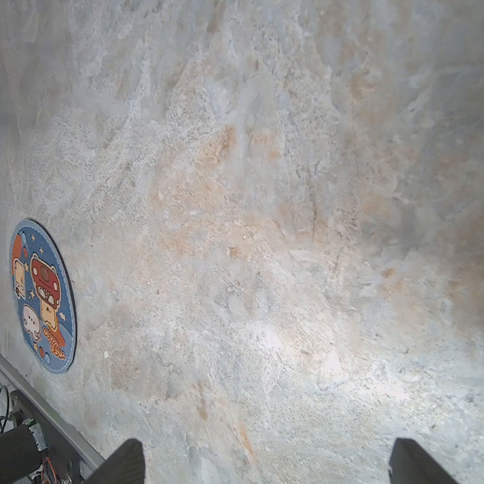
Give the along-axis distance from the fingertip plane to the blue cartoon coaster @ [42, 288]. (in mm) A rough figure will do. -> 267 millimeters
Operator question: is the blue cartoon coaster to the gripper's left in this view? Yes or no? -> Yes
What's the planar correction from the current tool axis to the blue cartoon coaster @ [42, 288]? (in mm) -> Left 282 millimeters and down 101 millimeters
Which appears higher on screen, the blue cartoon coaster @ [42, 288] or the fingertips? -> The blue cartoon coaster @ [42, 288]
